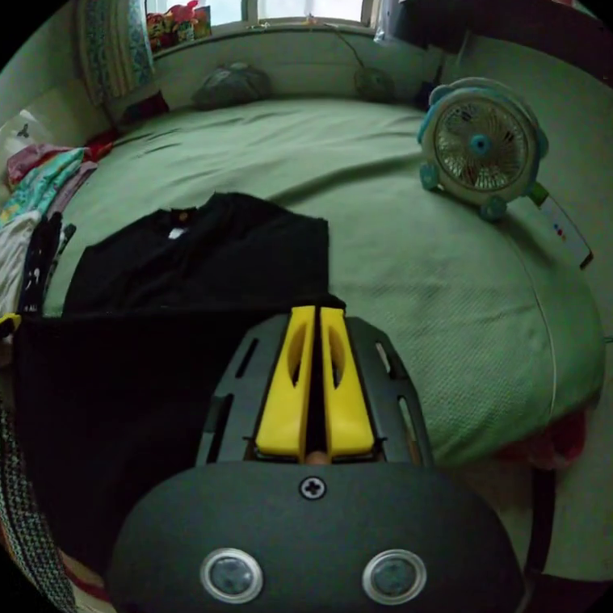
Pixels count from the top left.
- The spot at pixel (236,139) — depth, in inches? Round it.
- 28 in.
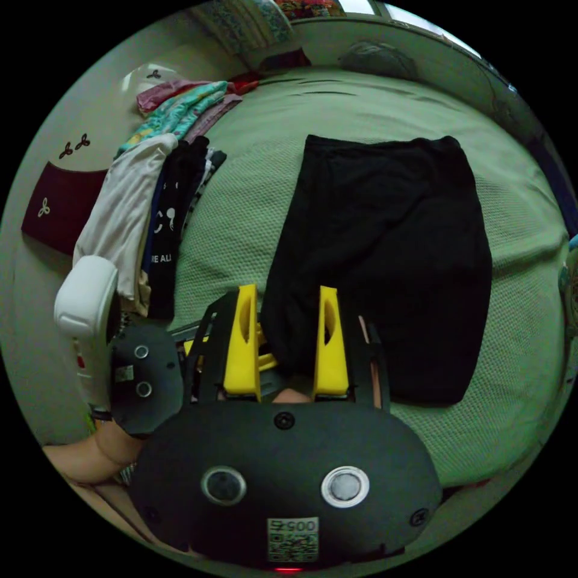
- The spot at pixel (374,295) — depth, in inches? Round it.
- 8 in.
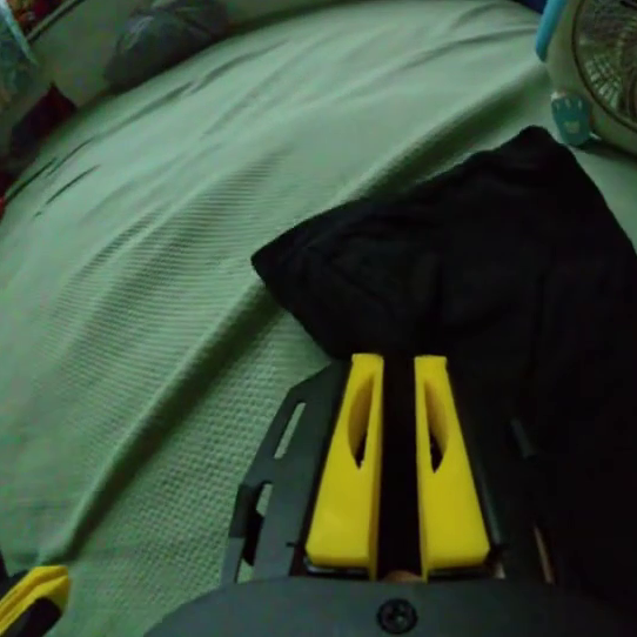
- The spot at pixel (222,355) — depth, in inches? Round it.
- 12 in.
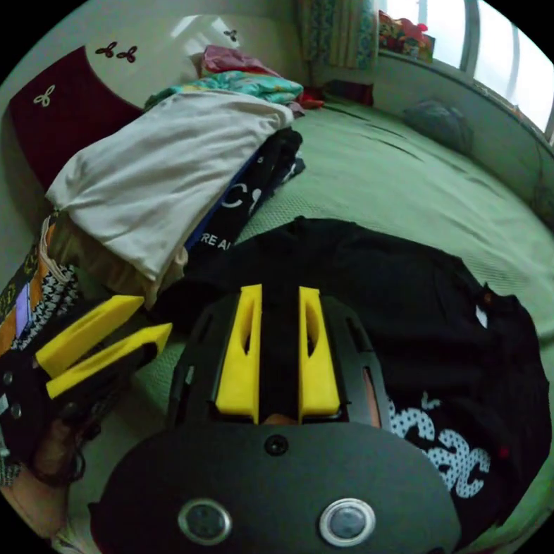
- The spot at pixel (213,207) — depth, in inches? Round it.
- 11 in.
